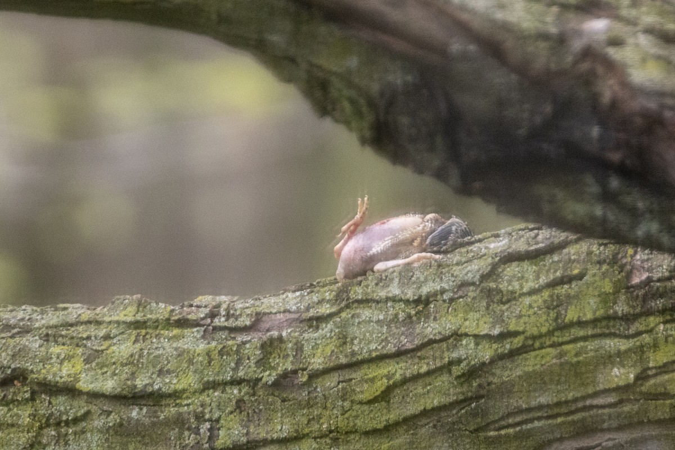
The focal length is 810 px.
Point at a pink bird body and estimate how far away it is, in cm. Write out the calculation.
Pixel: (394, 241)
Opposite edges: (335, 253), (466, 226)
Size in pixels = sqrt((466 - 335)**2 + (253 - 226)**2) = 134 px
Real size ~ 6.0 cm
Distance from the camera = focal length * real size / size in pixels = 810 * 6.0 / 134 = 36.3 cm
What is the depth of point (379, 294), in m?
0.370
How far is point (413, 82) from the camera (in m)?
0.242
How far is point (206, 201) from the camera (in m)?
0.313
